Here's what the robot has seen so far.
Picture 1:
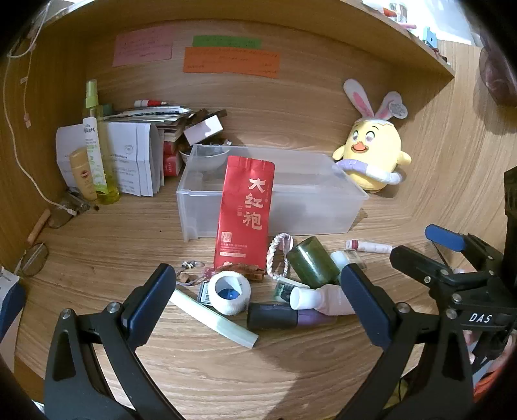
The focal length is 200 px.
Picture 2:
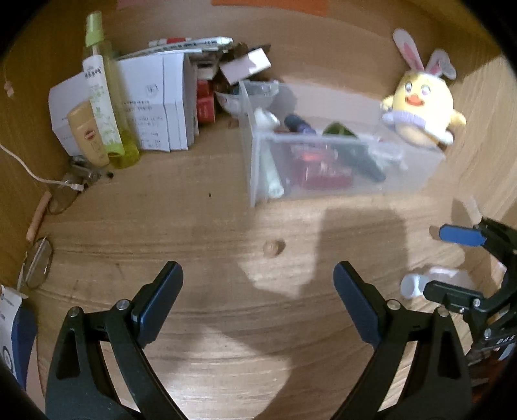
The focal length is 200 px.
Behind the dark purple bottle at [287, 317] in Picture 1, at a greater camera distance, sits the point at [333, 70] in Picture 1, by 0.21m.
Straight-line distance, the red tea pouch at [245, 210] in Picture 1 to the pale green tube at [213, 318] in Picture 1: 0.12m.
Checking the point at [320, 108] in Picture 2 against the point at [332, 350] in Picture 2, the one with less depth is the point at [332, 350] in Picture 2.
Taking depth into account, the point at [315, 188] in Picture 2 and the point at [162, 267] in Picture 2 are 0.16m apart.
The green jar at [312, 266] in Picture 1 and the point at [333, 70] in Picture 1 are 0.45m apart.
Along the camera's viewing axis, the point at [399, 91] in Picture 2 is 0.30m out.
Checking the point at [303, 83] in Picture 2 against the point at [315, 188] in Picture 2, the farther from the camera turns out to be the point at [303, 83] in Picture 2.
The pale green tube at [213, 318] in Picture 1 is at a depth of 0.16m.
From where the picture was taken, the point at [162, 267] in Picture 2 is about 0.14m away.
